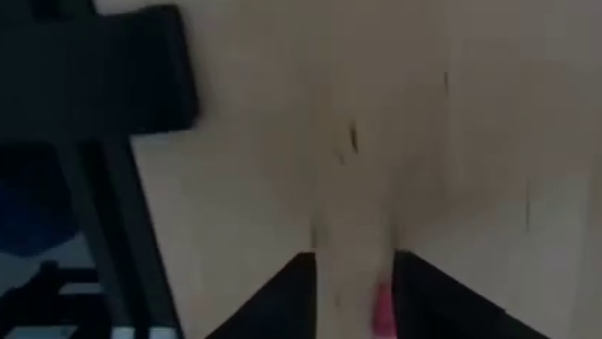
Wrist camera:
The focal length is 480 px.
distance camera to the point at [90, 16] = 95 mm.
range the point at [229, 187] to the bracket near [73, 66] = 41 mm.
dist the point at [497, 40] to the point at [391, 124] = 25 mm.
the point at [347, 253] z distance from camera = 112 mm.
